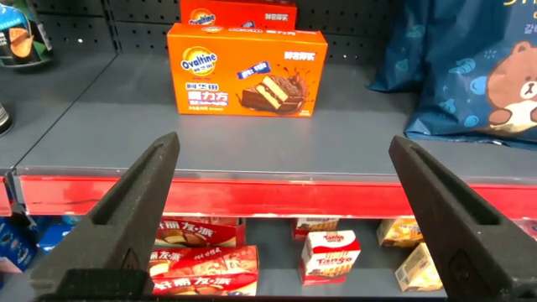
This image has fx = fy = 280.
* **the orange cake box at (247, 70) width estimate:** 10.1cm
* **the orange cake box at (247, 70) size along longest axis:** 16.9cm
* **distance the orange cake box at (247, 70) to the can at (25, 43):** 31.3cm
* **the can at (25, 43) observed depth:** 37.2cm
